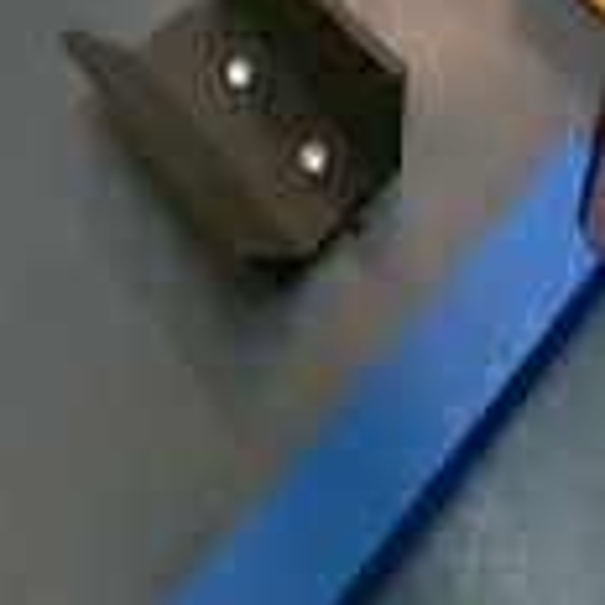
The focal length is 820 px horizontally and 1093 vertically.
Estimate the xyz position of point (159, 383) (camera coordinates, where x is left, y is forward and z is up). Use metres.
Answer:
(0.055, 0.325, -0.023)

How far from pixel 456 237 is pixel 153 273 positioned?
126 mm

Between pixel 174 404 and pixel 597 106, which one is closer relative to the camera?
pixel 174 404

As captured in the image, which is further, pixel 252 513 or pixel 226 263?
pixel 226 263

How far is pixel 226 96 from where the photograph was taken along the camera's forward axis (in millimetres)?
367

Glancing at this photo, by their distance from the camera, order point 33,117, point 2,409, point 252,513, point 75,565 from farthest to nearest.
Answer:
point 33,117 → point 2,409 → point 75,565 → point 252,513

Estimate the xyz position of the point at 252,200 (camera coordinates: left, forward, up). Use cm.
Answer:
(2.0, 34.1, 3.2)

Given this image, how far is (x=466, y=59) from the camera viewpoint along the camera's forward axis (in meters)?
0.373

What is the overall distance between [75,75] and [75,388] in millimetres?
122

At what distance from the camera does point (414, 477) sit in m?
0.265

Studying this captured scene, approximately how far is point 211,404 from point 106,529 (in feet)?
0.161

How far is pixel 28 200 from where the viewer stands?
36.3cm

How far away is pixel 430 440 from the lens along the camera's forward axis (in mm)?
269

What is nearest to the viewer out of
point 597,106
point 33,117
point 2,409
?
point 2,409

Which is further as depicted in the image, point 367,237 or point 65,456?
point 367,237

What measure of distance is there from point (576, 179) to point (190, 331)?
0.517ft

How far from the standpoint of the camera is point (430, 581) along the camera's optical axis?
0.288 meters

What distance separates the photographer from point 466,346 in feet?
0.919

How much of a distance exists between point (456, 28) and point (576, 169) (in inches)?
4.10

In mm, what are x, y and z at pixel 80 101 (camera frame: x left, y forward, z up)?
(101, 381, 70)

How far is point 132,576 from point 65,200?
129 millimetres

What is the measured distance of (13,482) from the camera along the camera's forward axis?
316 mm

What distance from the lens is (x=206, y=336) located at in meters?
0.331
